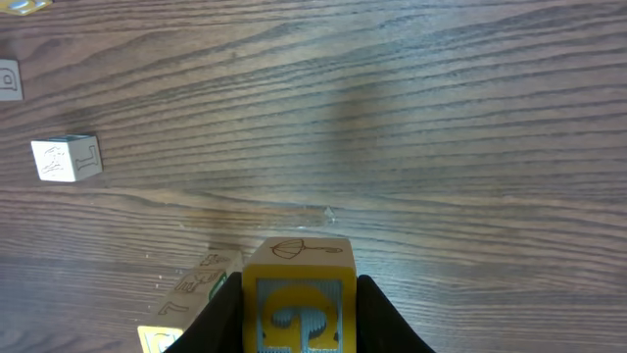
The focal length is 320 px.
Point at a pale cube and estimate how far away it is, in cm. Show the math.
Location: (69, 162)
Edges: (63, 136), (71, 182)
Apparent size = √((71 - 63)² + (182 - 136)²) = 47 px
Real size ≈ 3.4 cm
Depth = focal length × real size / apparent size = 320 × 3.4 / 47 = 23.1 cm
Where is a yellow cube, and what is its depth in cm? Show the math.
Location: (299, 276)
Edges: (244, 295), (355, 295)
Apparent size = 355 - 244 = 111 px
Real size ≈ 2.9 cm
Depth = focal length × real size / apparent size = 320 × 2.9 / 111 = 8.4 cm
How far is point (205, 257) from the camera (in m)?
0.256
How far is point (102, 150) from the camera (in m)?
0.258
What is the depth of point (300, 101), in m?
0.222
